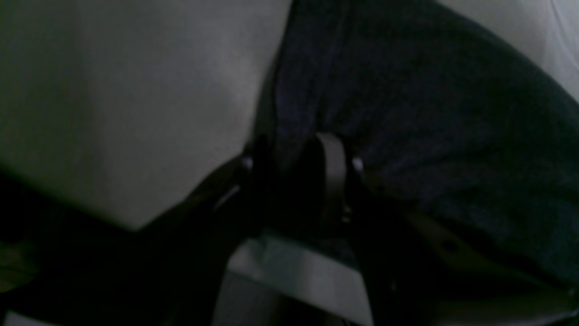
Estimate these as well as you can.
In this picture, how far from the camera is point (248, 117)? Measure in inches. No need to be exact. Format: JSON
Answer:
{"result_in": 5}
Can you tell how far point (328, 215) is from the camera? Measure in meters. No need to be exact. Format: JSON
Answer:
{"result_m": 0.09}
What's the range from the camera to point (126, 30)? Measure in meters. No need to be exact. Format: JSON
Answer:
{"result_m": 0.11}
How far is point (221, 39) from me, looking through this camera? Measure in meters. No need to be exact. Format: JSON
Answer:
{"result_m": 0.12}
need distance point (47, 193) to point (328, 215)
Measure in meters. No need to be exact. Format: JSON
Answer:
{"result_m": 0.12}
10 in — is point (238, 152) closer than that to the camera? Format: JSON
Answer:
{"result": true}
